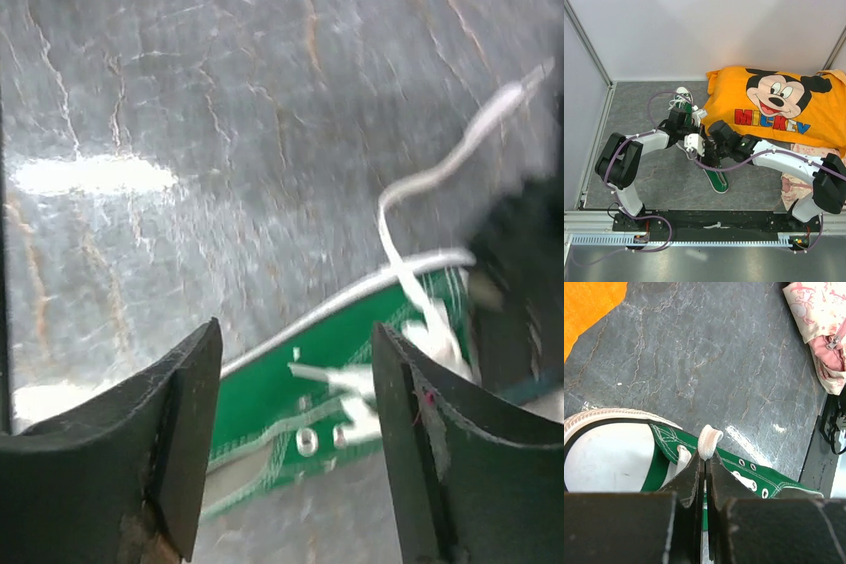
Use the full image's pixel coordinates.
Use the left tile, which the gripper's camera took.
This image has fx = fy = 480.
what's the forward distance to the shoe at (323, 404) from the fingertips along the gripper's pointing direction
0.6 inches
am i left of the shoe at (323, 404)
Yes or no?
Yes
